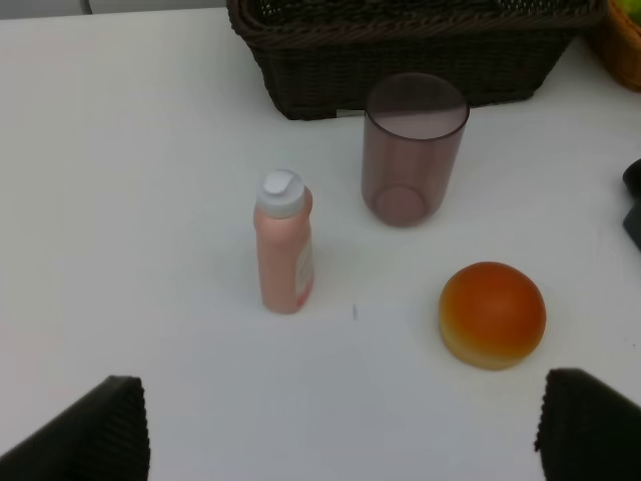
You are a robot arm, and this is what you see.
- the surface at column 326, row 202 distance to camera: 18.9 inches.
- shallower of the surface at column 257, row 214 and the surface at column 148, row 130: The surface at column 257, row 214.
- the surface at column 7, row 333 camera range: 15.9 inches.
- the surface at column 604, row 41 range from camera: 22.3 inches.
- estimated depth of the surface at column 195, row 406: 14.9 inches.
